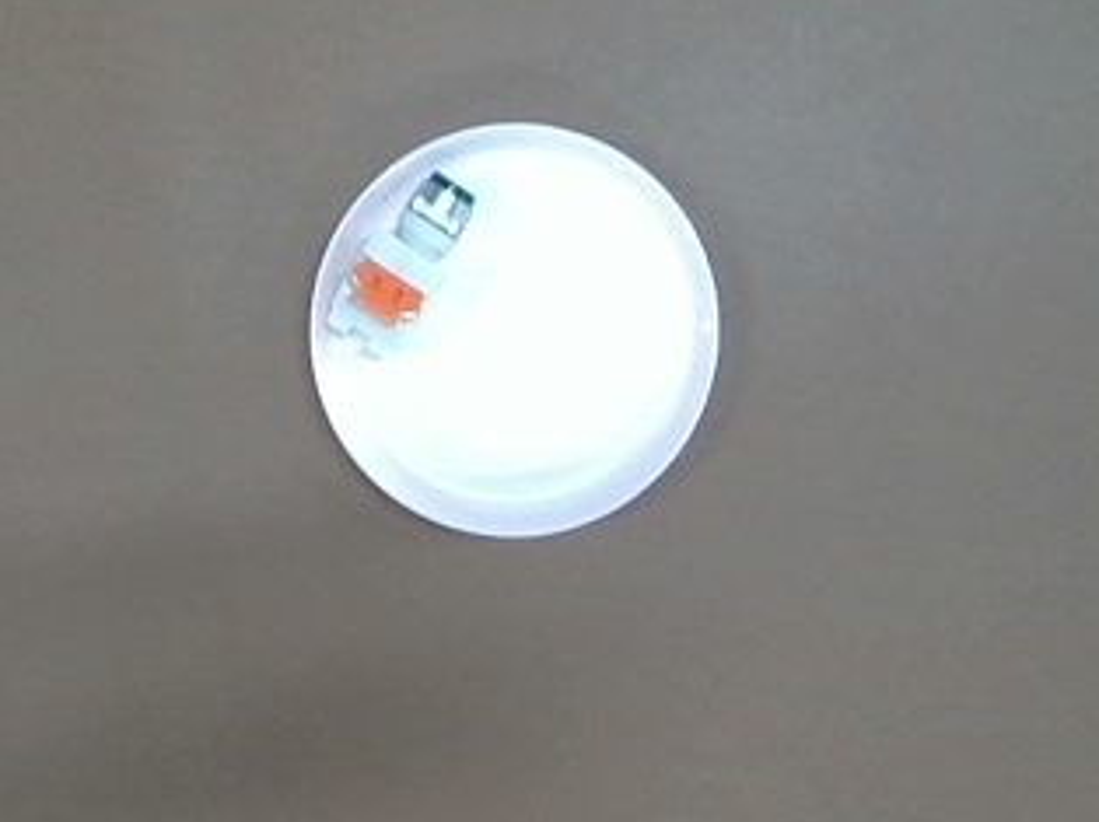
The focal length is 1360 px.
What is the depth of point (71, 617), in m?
0.661
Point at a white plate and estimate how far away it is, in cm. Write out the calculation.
Location: (547, 393)
Opposite edges: (514, 124), (514, 536)
Span in pixels = 536 − 124 = 412 px
Physical span ≈ 18.7 cm
Depth = focal length × physical span / span in pixels = 1360 × 18.7 / 412 = 61.7 cm
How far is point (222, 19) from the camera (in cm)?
61.0
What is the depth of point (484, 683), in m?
0.659
